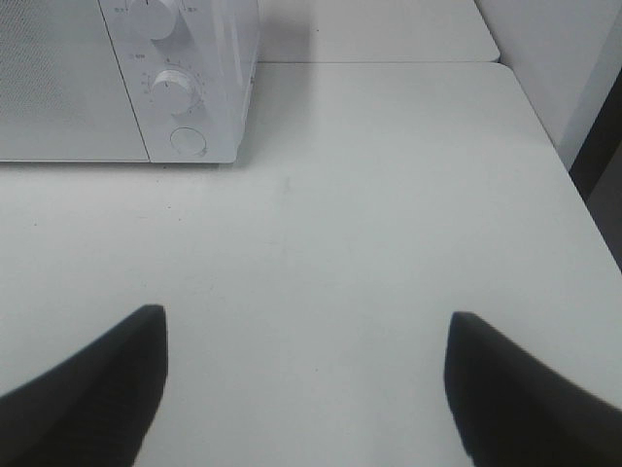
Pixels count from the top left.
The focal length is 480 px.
**What's the minimum gripper opening that fits around the round button seen at (188, 142) (centimetres)?**
3.4 centimeters

**Please report the distance between the lens and the round button seen at (188, 142). Measure in centimetres.**
49.5 centimeters

**For this image, determine the depth of the dials seen at (173, 93). Measure in centimetres.**
43.7 centimeters

